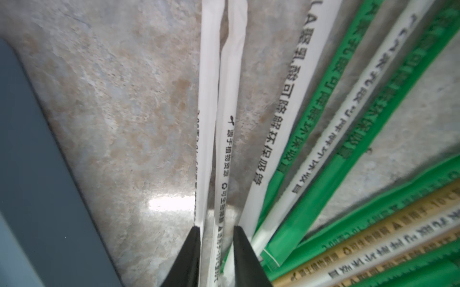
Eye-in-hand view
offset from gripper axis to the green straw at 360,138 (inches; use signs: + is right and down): (+2.7, -2.1)
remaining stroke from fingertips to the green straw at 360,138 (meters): 0.012
